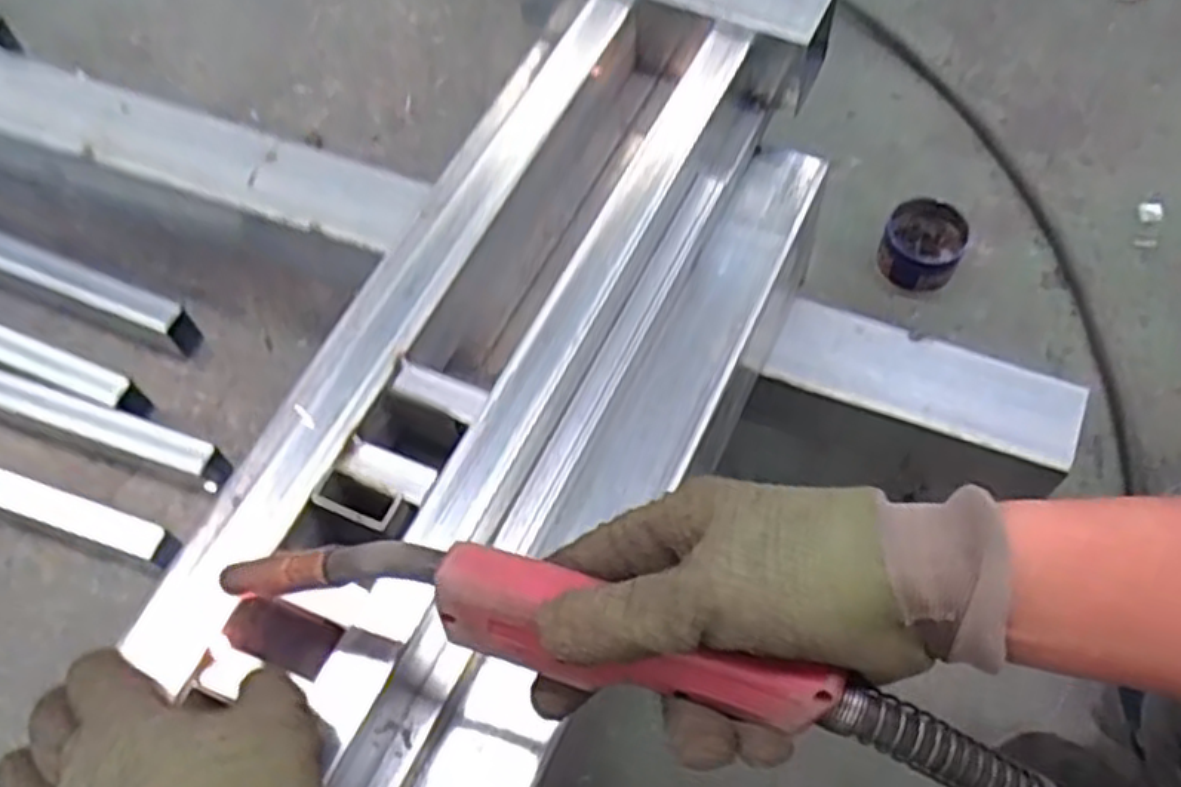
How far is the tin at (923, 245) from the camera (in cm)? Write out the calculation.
Edges: (922, 197), (922, 293)
Actual span ≈ 9.5 cm
Span in pixels = 293 − 197 = 96 px
Focal length ≈ 960 px
Depth = focal length × actual span / span in pixels = 960 × 9.5 / 96 = 95.0 cm
